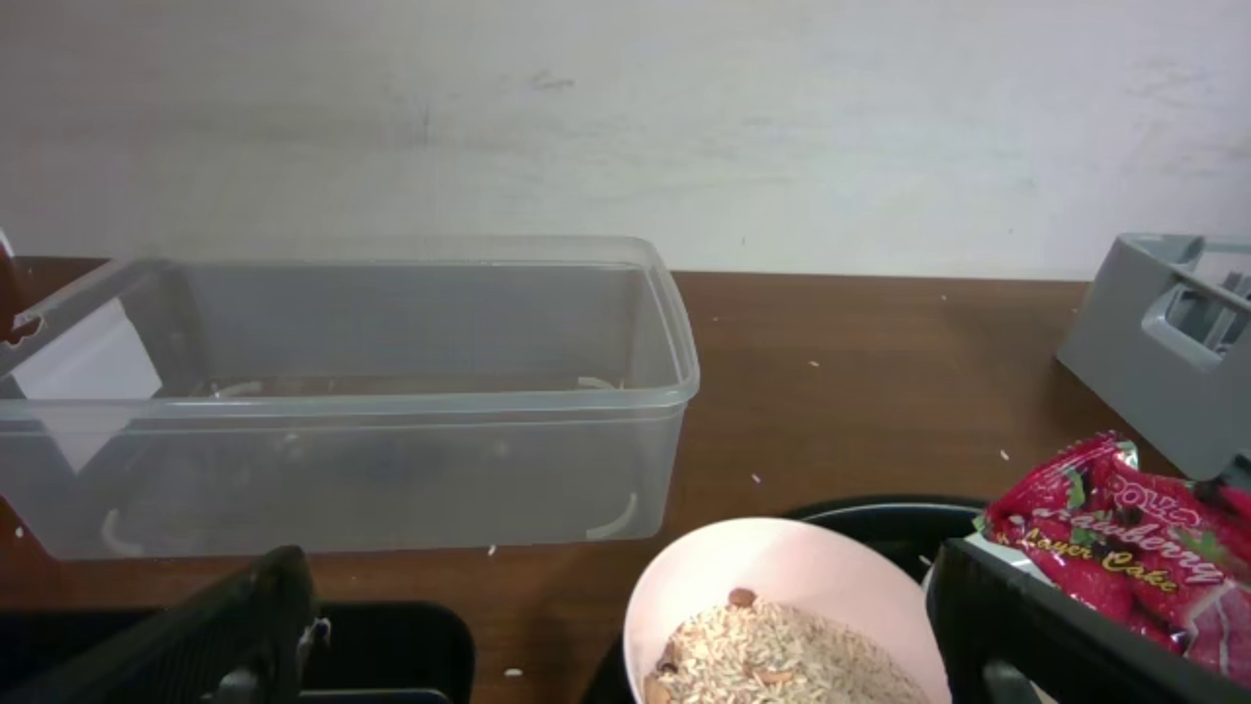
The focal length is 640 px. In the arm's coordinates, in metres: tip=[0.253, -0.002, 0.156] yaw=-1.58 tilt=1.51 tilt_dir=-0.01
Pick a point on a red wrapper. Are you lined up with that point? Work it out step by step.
Red wrapper: at (1130, 536)
Where the gripper would land if lowered straight down: below the image
Gap right in the image ~ 0.151 m
Gap up in the image ~ 0.067 m
Image right, in the arm's axes = (cos(yaw), sin(yaw)) = (cos(-1.58), sin(-1.58)) = (-0.009, -1.000)
Image up, in the arm's axes = (-sin(yaw), cos(yaw)) = (1.000, -0.009)
Move = gap right * image right + gap up * image up = 0.151 * (-0.009, -1.000) + 0.067 * (1.000, -0.009) = (0.066, -0.152) m
Goal = tip + move = (0.253, -0.002) + (0.066, -0.152) = (0.319, -0.154) m
Length of the move = sqrt(0.066**2 + (-0.152)**2) = 0.166 m
Lined up (within 0.02 m)? 0.166 >= 0.02, so no
